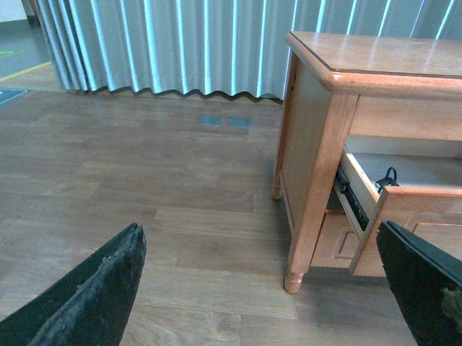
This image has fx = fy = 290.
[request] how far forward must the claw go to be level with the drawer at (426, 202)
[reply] 178 mm
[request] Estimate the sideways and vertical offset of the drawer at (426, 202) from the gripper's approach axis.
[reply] right 204 mm and down 113 mm
